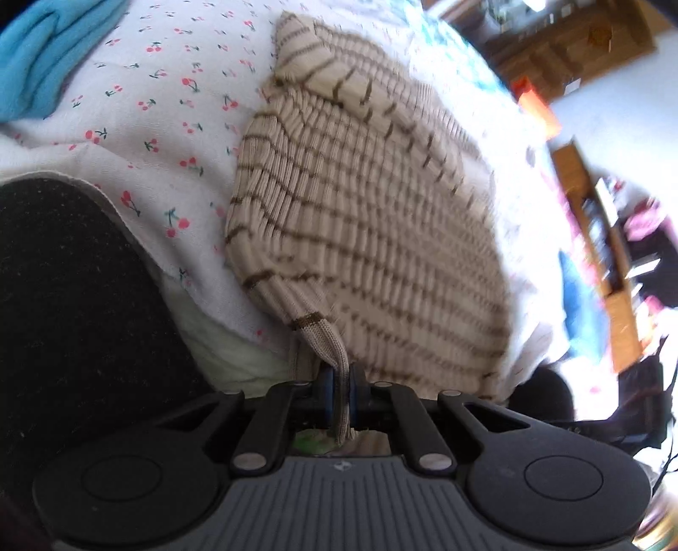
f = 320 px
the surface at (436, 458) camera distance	6.0 cm.
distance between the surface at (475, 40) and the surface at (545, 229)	437.5 cm.
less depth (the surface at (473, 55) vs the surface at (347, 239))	The surface at (347, 239).
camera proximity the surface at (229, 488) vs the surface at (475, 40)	The surface at (229, 488).
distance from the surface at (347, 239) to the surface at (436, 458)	18.9 cm.
